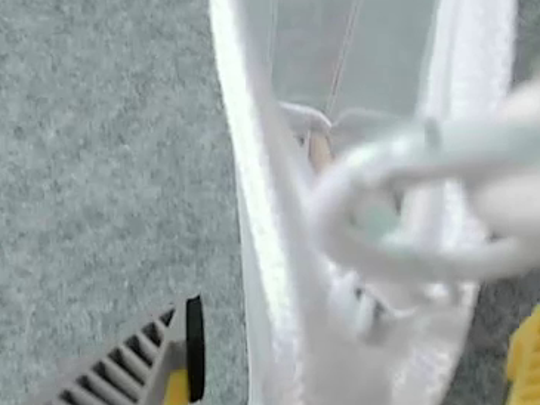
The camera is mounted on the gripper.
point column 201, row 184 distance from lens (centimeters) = 30.3
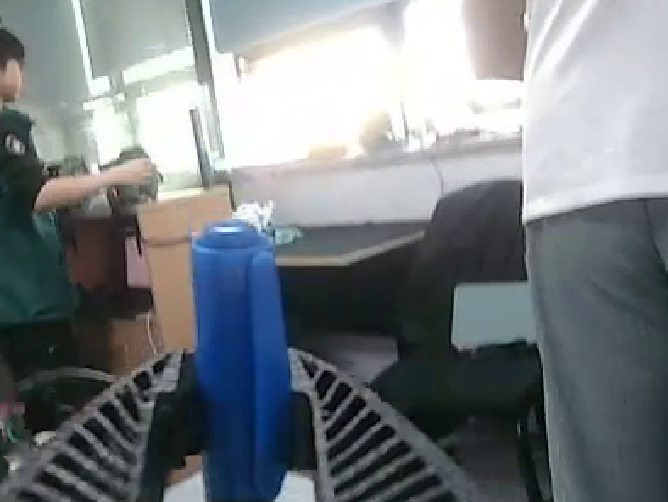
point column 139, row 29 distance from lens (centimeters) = 291.8
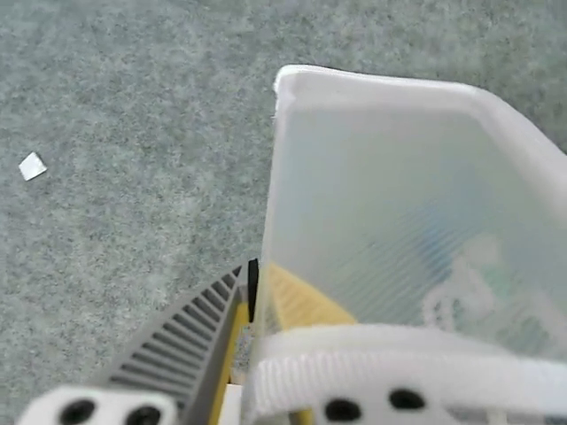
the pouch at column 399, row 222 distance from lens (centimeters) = 19.0
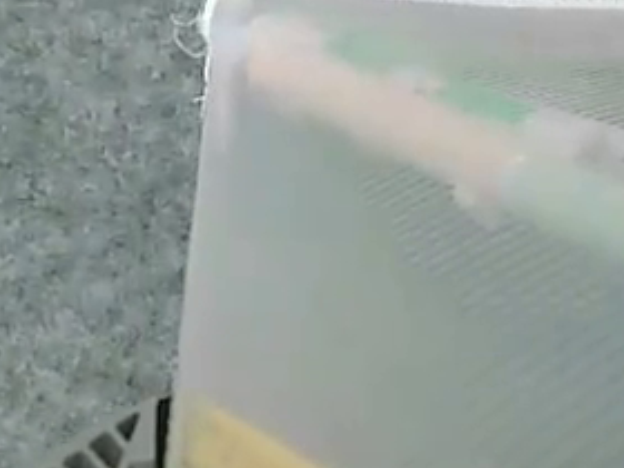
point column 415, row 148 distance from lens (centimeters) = 18.2
